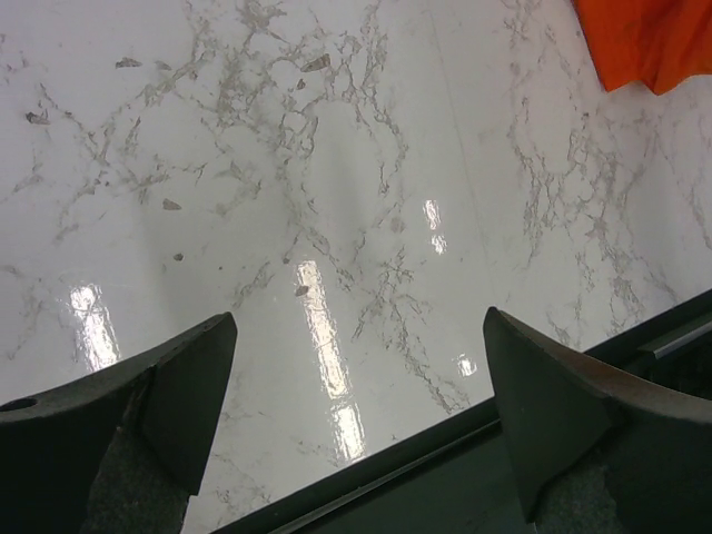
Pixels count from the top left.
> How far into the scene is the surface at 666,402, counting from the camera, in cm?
It's 7.4 cm away.
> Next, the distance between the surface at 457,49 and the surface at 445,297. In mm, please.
I'd say 214 mm.
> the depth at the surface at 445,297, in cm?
Close to 36.6 cm.
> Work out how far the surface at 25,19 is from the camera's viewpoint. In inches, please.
It's 9.8 in away.
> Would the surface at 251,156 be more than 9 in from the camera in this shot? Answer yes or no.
Yes
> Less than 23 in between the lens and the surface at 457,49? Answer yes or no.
Yes
